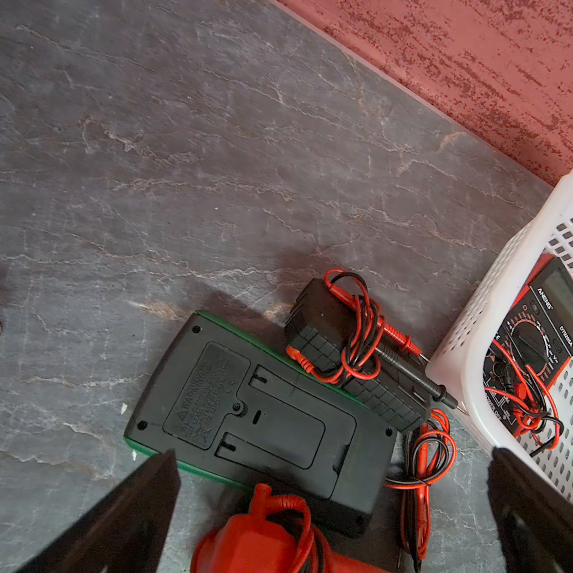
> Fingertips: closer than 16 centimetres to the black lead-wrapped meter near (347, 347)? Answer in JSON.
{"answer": true}
